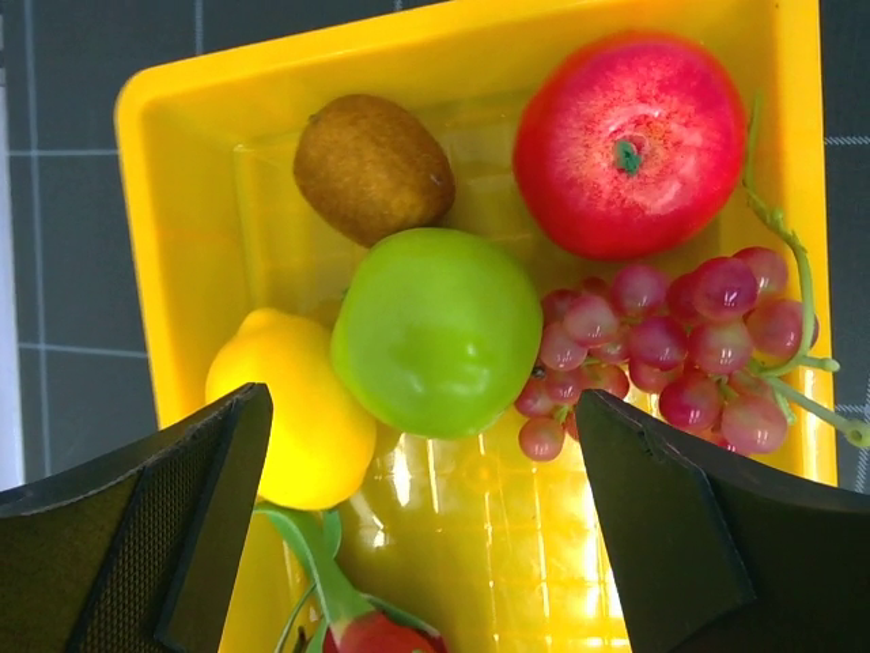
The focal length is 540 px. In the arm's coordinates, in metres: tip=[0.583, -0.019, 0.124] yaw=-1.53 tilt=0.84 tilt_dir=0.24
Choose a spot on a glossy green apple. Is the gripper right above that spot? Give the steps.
Glossy green apple: at (437, 336)
Going straight down, the gripper lands at: (444, 379)
Gap right in the image ≈ -0.002 m
Gap up in the image ≈ 0.014 m
Image right, in the arm's axes = (cos(yaw), sin(yaw)) = (cos(-1.53), sin(-1.53)) = (0.041, -0.999)
Image up, in the arm's axes = (-sin(yaw), cos(yaw)) = (0.999, 0.041)
Move = gap right × image right + gap up × image up = -0.002 × (0.041, -0.999) + 0.014 × (0.999, 0.041) = (0.014, 0.003) m
New position = tip + move = (0.583, -0.019) + (0.014, 0.003) = (0.597, -0.016) m
Distance to move = √(0.014² + 0.003²) = 0.014 m
Lined up (within 0.02 m)? 0.014 < 0.02, so yes
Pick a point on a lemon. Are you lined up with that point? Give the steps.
Lemon: at (321, 442)
Going straight down, the gripper lands at: (444, 379)
Gap right in the image ≈ -0.055 m
Gap up in the image ≈ -0.031 m
Image right, in the arm's axes = (cos(yaw), sin(yaw)) = (cos(-1.53), sin(-1.53)) = (0.041, -0.999)
Image up, in the arm's axes = (-sin(yaw), cos(yaw)) = (0.999, 0.041)
Move = gap right × image right + gap up × image up = -0.055 × (0.041, -0.999) + (-0.031) × (0.999, 0.041) = (-0.033, 0.054) m
New position = tip + move = (0.583, -0.019) + (-0.033, 0.054) = (0.550, 0.035) m
Distance to move = √((-0.033)² + 0.054²) = 0.063 m
Lined up (within 0.02 m)? 0.063 ≥ 0.02, so no
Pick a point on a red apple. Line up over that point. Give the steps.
Red apple: at (630, 148)
Going straight down, the gripper lands at: (444, 379)
Gap right in the image ≈ 0.057 m
Gap up in the image ≈ 0.072 m
Image right, in the arm's axes = (cos(yaw), sin(yaw)) = (cos(-1.53), sin(-1.53)) = (0.041, -0.999)
Image up, in the arm's axes = (-sin(yaw), cos(yaw)) = (0.999, 0.041)
Move = gap right × image right + gap up × image up = 0.057 × (0.041, -0.999) + 0.072 × (0.999, 0.041) = (0.074, -0.054) m
New position = tip + move = (0.583, -0.019) + (0.074, -0.054) = (0.657, -0.073) m
Distance to move = √(0.074² + (-0.054)²) = 0.092 m
Lined up before the move (within 0.02 m)? 0.092 ≥ 0.02, so no
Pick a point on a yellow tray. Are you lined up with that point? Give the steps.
Yellow tray: at (479, 538)
Going straight down, the gripper lands at: (444, 379)
Gap right in the image ≈ 0.002 m
Gap up in the image ≈ -0.088 m
Image right, in the arm's axes = (cos(yaw), sin(yaw)) = (cos(-1.53), sin(-1.53)) = (0.041, -0.999)
Image up, in the arm's axes = (-sin(yaw), cos(yaw)) = (0.999, 0.041)
Move = gap right × image right + gap up × image up = 0.002 × (0.041, -0.999) + (-0.088) × (0.999, 0.041) = (-0.088, -0.006) m
New position = tip + move = (0.583, -0.019) + (-0.088, -0.006) = (0.495, -0.025) m
Distance to move = √((-0.088)² + (-0.006)²) = 0.088 m
Lined up (within 0.02 m)? 0.088 ≥ 0.02, so no
